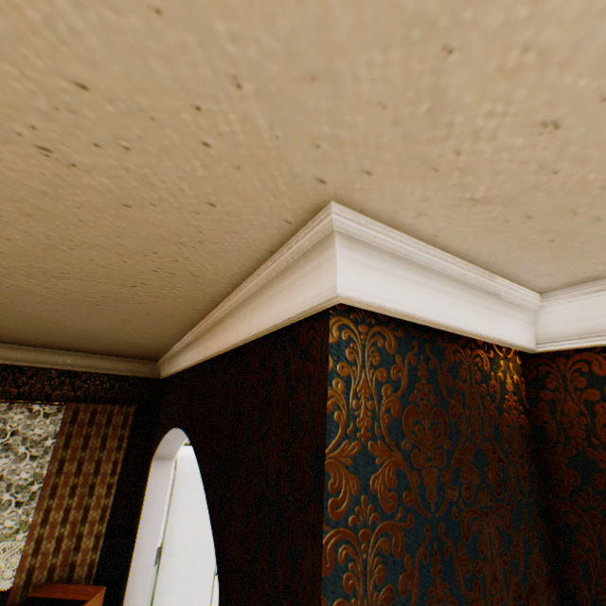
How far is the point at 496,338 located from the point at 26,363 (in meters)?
4.68

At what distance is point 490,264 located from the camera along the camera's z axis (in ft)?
3.42

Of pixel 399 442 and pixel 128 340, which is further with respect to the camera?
pixel 128 340

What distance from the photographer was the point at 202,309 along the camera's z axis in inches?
68.2

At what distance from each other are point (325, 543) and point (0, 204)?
127 cm

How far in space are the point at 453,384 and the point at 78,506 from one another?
435 cm

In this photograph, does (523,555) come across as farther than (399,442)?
Yes

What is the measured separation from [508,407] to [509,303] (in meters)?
0.43

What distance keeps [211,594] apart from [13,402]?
3227mm

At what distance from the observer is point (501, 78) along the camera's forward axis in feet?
1.56

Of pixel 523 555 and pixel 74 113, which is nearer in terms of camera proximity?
pixel 74 113

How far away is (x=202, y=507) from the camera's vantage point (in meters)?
3.85

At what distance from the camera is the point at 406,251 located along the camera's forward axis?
0.90 metres

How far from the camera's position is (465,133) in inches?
22.5

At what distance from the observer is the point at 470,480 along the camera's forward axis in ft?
3.32

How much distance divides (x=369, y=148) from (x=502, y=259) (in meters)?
0.68

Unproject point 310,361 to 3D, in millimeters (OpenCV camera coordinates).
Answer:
(22, 180, 936)

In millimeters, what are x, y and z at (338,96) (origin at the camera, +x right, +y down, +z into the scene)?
(61, -353, 517)

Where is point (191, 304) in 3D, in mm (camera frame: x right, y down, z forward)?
(-610, 8, 1661)

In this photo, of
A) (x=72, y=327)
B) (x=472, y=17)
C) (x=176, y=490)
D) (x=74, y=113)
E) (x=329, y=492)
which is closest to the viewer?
(x=472, y=17)

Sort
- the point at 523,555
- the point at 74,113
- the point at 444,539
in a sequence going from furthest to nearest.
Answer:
the point at 523,555 → the point at 444,539 → the point at 74,113

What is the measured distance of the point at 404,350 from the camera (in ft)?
3.34

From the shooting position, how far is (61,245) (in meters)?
1.10
